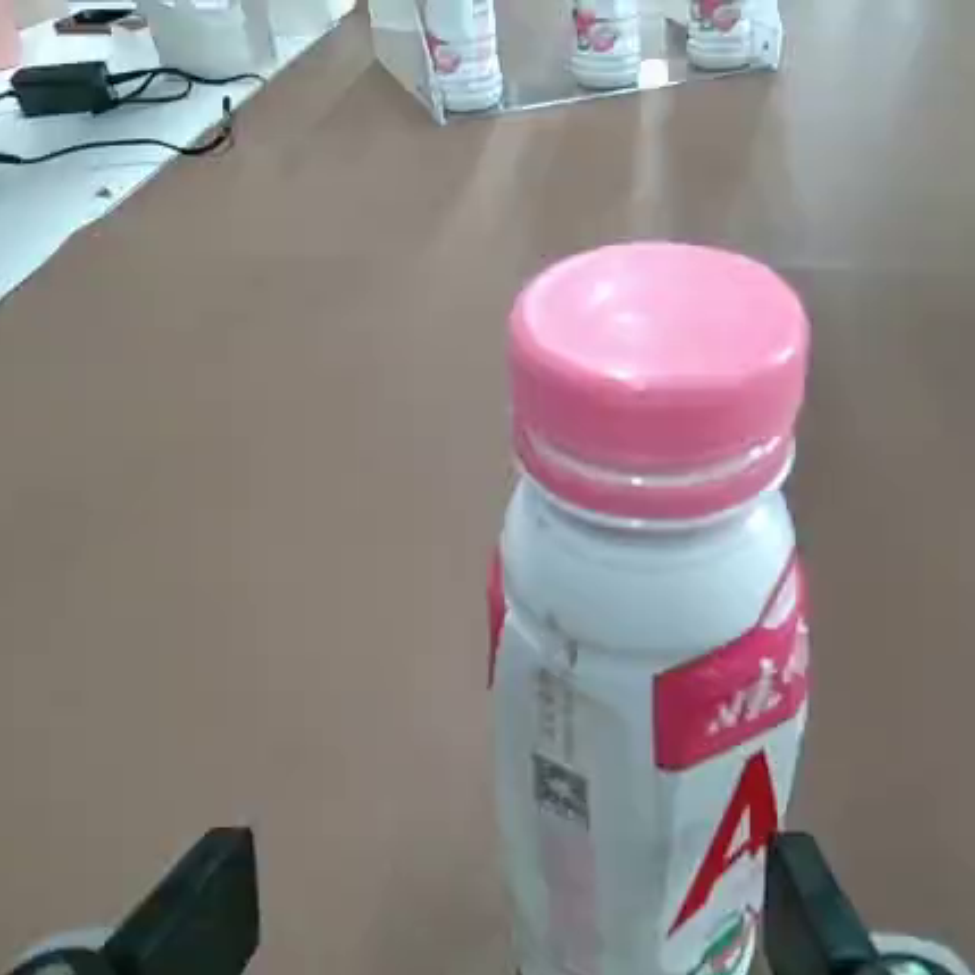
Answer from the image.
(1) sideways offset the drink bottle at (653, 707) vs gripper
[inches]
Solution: Right: 0.9 in
